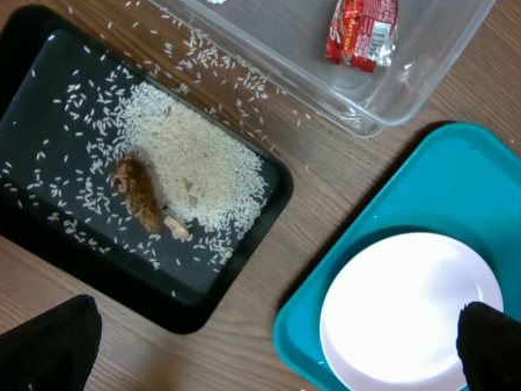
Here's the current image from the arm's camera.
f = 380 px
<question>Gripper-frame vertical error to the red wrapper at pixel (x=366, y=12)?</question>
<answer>up: 6.3 cm</answer>
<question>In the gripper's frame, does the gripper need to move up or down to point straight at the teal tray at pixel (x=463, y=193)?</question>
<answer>down</answer>
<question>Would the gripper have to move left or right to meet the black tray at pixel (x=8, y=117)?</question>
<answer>left</answer>
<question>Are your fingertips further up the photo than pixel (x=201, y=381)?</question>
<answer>yes</answer>
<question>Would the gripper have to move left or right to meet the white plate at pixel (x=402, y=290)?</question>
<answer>right</answer>
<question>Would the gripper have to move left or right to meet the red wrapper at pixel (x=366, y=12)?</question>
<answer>right</answer>
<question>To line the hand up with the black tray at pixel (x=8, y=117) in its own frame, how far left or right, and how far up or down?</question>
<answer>left: 25.0 cm; down: 2.3 cm</answer>
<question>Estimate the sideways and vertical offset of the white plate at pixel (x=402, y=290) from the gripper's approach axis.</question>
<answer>right: 12.3 cm; down: 19.7 cm</answer>
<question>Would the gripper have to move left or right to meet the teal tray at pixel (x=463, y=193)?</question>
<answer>right</answer>
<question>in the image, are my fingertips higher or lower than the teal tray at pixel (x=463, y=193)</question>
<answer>lower</answer>
